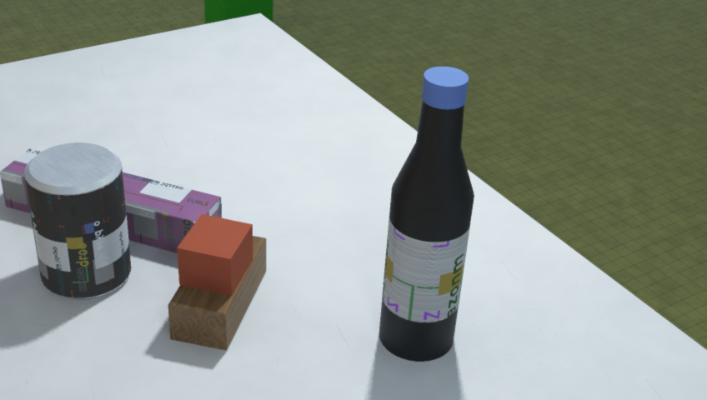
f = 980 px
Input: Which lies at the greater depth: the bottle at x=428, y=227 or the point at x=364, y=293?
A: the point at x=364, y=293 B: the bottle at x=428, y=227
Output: A
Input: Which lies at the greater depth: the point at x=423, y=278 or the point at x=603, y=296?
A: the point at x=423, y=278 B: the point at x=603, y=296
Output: B
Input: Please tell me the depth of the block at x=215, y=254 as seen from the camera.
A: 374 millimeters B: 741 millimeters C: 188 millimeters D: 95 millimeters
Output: B
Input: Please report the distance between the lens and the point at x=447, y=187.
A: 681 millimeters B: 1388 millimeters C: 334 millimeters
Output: A
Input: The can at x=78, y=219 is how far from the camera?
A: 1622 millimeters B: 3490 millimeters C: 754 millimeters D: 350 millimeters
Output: C
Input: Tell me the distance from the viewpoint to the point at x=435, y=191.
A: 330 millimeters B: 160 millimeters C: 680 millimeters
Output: C
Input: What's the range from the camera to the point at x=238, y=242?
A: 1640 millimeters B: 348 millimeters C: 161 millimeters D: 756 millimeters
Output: D
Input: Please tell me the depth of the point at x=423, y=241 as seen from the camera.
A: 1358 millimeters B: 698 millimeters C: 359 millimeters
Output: B
